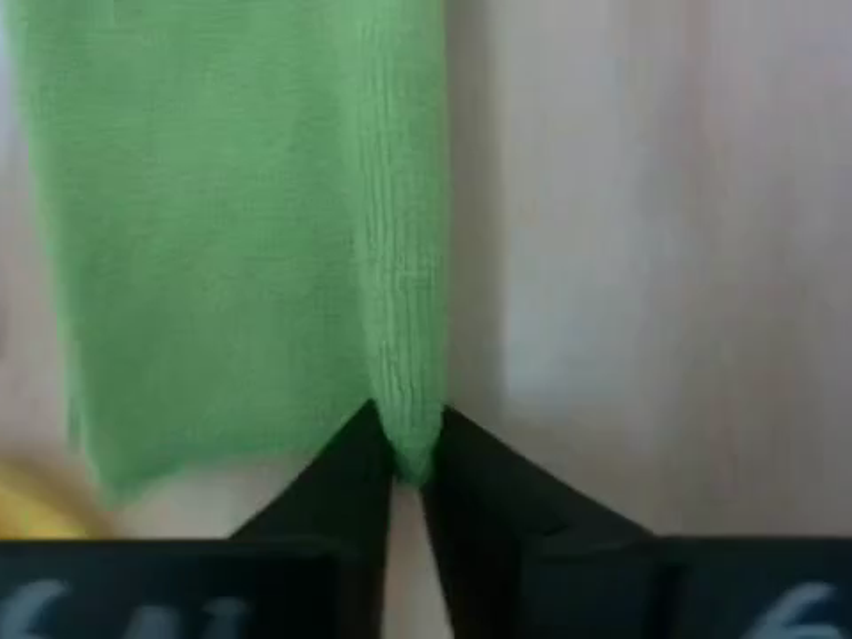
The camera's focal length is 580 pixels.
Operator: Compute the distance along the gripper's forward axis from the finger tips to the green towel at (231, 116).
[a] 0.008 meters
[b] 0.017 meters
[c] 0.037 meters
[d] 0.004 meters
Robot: c
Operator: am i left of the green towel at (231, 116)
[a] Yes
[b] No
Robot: b
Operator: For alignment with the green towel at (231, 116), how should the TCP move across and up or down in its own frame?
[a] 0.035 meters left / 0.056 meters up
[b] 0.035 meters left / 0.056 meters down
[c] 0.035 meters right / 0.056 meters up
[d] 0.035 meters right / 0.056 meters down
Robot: a
